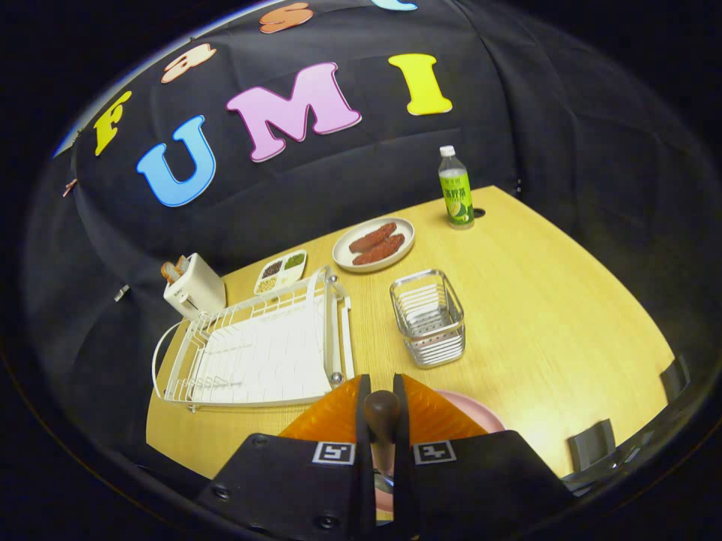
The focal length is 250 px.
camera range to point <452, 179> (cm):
43.3
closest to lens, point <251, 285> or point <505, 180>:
point <251, 285>
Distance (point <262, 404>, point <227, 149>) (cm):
76.2
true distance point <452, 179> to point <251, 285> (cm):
60.1
